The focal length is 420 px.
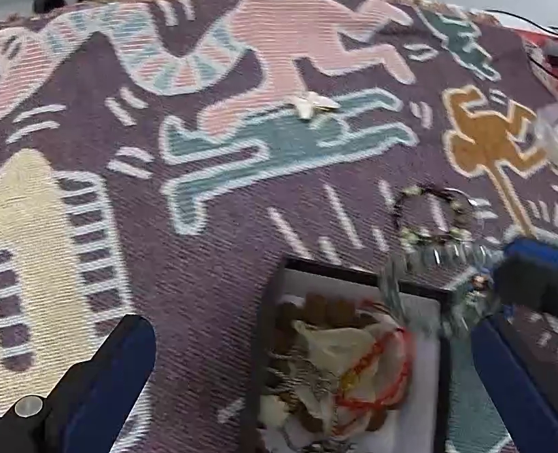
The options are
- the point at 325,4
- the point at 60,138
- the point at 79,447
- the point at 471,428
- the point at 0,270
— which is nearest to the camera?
the point at 79,447

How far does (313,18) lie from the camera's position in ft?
1.237

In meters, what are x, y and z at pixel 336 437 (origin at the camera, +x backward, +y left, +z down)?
(-0.215, -0.030, 0.121)

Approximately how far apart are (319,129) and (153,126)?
0.436ft

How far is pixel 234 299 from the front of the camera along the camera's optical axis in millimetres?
258

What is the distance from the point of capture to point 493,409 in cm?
26.1

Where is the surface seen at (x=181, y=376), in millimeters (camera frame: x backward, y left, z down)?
(-230, 58, 88)

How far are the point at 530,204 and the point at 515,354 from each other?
0.338 metres

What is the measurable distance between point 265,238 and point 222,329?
0.225ft

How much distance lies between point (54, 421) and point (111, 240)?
0.639 feet

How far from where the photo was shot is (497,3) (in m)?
0.894

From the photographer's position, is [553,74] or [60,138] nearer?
[60,138]

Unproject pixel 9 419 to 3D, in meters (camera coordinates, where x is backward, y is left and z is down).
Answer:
(-0.068, 0.058, 0.041)

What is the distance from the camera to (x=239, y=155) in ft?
0.999

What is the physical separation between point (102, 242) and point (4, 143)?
0.382ft

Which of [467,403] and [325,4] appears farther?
[325,4]

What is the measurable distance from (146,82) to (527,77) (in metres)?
0.477

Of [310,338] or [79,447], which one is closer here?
[79,447]

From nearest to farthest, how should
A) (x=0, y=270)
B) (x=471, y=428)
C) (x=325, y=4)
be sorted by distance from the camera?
(x=0, y=270), (x=471, y=428), (x=325, y=4)

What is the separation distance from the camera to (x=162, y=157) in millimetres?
288

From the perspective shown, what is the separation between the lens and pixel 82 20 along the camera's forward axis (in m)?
0.301

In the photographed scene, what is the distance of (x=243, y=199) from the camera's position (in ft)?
0.951

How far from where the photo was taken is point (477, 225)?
0.332 meters
